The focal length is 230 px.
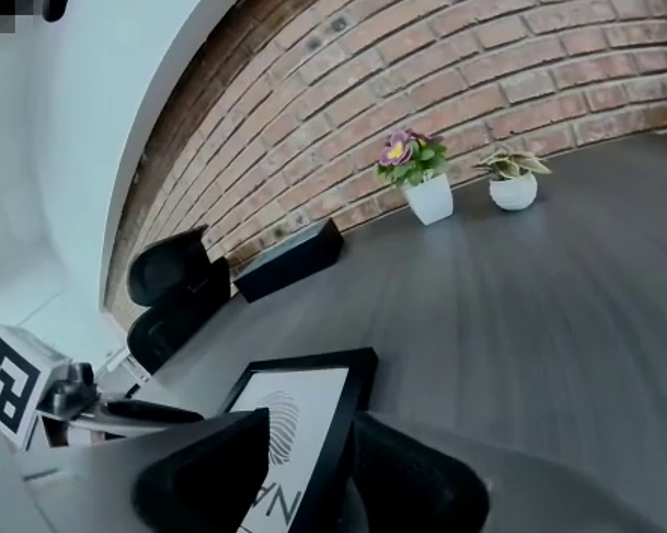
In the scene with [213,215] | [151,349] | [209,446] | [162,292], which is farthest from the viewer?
[213,215]

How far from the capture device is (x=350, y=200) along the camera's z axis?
585 millimetres

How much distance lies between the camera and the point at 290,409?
152 mm

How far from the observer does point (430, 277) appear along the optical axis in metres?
0.235

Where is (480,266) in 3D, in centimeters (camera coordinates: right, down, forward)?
(14.2, -0.3, 20.5)

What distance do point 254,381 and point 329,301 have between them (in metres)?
0.144

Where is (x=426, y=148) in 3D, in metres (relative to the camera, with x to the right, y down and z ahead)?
(0.134, -0.170, 0.310)

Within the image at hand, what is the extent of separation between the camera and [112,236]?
3.487ft

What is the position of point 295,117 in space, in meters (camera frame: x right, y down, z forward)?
(-0.087, -0.372, 0.522)

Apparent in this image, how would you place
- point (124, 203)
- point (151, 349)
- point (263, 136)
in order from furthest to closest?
point (124, 203) > point (263, 136) > point (151, 349)

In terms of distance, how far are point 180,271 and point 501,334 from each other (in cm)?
68.8

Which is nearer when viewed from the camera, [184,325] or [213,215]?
[184,325]

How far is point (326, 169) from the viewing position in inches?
22.28

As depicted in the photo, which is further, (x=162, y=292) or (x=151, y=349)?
(x=162, y=292)

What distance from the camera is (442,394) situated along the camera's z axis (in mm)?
116

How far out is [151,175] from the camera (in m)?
0.780

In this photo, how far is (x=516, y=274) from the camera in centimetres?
17.0

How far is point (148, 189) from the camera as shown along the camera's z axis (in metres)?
0.827

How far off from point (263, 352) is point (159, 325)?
1.327 ft

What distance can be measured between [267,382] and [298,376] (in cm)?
3.6

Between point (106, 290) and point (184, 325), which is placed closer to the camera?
point (184, 325)

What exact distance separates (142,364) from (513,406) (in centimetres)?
68.0

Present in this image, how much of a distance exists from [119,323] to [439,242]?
4.092 metres
